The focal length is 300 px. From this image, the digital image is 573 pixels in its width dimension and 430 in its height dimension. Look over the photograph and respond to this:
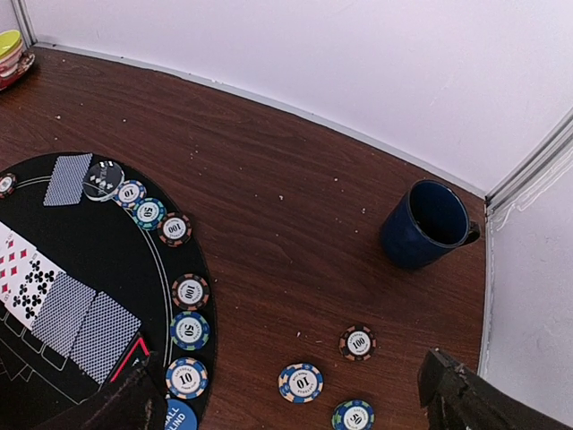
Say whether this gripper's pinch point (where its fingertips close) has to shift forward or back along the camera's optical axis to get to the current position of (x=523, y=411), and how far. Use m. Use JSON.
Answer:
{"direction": "back", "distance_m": 0.045}

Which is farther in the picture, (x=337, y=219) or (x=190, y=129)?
(x=190, y=129)

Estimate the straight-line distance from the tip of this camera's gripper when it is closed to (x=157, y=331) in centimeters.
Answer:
24.2

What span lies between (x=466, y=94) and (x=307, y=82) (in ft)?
0.812

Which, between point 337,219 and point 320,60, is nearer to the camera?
point 337,219

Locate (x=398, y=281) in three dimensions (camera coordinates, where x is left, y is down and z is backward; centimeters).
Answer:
(-13.5, 8.6, -35.8)

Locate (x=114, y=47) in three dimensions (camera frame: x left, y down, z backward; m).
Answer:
(0.368, -0.342, -0.494)

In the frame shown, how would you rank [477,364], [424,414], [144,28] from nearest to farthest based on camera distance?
[424,414] < [477,364] < [144,28]

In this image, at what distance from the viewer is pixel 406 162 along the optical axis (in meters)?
0.472

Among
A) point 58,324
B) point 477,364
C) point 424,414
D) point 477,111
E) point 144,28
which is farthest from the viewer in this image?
point 144,28

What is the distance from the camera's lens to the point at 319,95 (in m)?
0.466

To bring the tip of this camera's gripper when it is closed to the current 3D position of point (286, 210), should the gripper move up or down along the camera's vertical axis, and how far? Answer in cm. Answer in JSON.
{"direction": "up", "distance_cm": 5.7}

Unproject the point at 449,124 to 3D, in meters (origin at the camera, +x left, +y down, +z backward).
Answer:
(-0.250, -0.139, -0.421)

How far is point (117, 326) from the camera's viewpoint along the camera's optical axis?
0.885 feet

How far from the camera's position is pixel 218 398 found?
25.8 centimetres

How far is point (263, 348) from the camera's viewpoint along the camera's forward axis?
0.960 ft

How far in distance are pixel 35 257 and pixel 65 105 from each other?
29.4 cm

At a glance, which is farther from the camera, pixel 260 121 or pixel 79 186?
pixel 260 121

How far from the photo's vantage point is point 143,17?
421 mm

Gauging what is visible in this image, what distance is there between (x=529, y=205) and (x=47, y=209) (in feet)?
2.399

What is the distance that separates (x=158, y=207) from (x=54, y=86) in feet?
1.320

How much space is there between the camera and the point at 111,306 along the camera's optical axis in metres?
0.279

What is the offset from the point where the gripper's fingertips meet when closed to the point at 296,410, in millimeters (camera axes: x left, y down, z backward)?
(-4, 146, -171)

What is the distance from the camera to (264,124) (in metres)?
0.455

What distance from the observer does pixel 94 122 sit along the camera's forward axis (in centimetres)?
40.5

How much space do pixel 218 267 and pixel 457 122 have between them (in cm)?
40.6

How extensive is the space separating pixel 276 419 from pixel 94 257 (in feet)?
0.879
